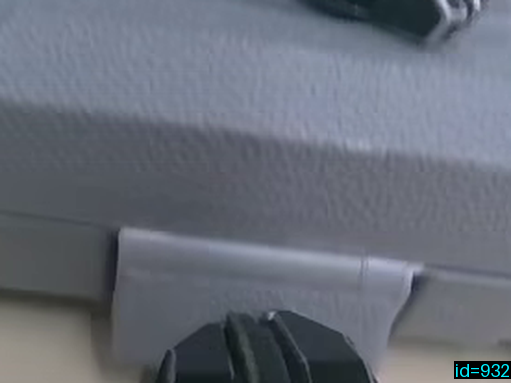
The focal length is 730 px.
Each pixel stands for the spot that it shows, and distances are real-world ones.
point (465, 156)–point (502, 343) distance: 4.9 cm
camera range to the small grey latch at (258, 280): 9.1 cm
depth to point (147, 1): 9.1 cm
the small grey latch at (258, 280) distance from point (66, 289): 2.8 cm
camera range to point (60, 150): 8.2 cm
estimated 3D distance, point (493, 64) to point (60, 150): 5.4 cm
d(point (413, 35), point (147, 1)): 3.3 cm
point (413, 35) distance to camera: 9.2 cm
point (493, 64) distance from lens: 9.4 cm
